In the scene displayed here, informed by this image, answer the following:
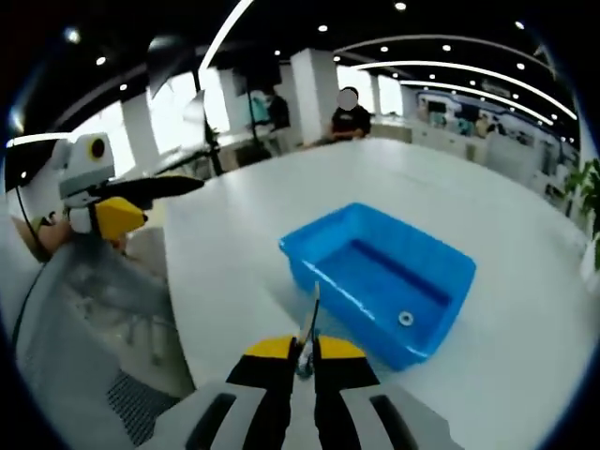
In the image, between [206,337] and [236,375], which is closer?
[236,375]

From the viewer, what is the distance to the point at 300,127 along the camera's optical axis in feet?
12.380

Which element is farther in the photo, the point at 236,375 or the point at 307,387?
the point at 307,387

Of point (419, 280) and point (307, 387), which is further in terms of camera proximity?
point (419, 280)

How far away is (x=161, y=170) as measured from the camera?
531mm

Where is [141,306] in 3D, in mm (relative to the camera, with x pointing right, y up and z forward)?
(-199, -83, 175)

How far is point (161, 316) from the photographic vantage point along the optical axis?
19.3 centimetres

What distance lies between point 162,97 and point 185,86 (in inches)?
19.00

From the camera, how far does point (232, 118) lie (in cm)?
333.4

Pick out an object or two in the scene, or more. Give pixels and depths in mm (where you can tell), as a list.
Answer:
- single washer (405,320): 161 mm
- tweezers (314,310)
- blue container (384,272): 216 mm

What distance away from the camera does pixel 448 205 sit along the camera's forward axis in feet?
1.085

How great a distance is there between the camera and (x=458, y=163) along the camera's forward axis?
599 millimetres

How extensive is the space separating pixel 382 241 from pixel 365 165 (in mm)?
418

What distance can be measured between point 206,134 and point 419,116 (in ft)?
16.672

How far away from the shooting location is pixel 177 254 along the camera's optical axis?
0.294 m

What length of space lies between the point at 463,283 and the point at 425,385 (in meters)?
0.100

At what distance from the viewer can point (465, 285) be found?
0.130m

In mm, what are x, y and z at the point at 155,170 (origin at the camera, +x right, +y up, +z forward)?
(-563, 263, 575)
